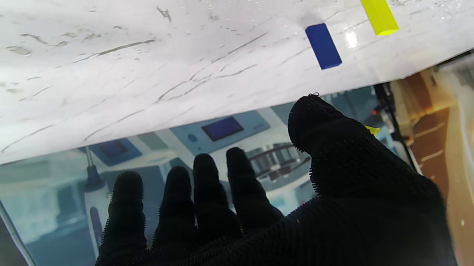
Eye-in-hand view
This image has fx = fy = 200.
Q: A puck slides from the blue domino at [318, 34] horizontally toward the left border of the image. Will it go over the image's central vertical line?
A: yes
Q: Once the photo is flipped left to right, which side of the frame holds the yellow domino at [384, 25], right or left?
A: left
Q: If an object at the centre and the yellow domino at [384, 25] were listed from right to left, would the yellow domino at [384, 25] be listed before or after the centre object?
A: before
